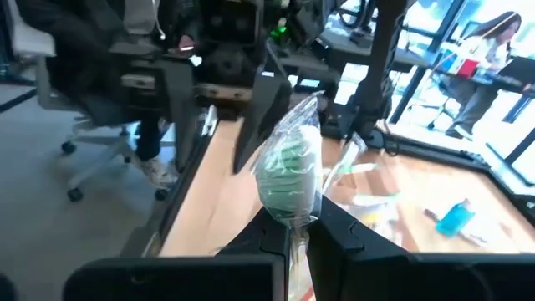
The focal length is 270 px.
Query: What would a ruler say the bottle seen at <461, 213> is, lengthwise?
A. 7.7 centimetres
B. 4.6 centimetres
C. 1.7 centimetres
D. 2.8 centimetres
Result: A
